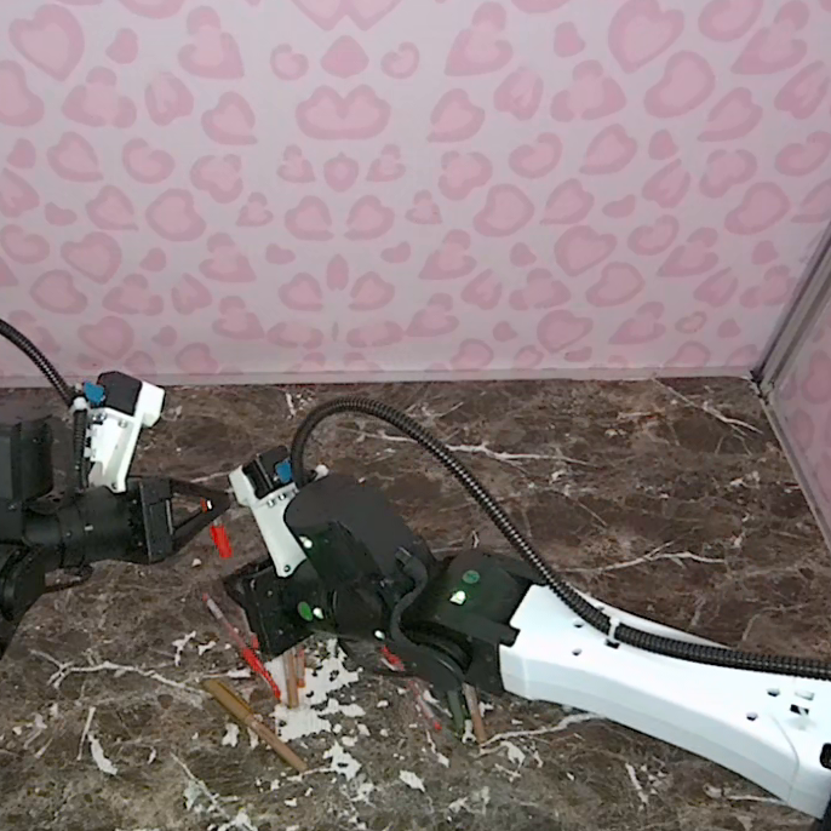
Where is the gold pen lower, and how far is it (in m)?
(233, 703), 0.932 m
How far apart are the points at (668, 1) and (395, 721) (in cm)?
76.9
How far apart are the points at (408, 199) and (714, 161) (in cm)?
34.3
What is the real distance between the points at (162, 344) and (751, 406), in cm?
79.3
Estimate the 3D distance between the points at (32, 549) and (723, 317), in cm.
98.5
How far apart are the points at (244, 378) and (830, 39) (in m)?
0.764
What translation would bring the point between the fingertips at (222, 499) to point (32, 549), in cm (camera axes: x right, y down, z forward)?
-11.6, 2.6, -15.6
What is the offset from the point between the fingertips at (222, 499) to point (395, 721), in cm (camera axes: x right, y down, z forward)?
16.4, 23.3, 15.6
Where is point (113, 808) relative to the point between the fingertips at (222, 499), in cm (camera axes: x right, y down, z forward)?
-11.3, 30.2, 10.6
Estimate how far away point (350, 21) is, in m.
0.916
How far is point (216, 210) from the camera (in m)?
1.073
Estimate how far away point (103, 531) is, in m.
0.672
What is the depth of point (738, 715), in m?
0.468
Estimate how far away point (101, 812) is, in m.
0.867
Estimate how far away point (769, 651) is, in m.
0.971
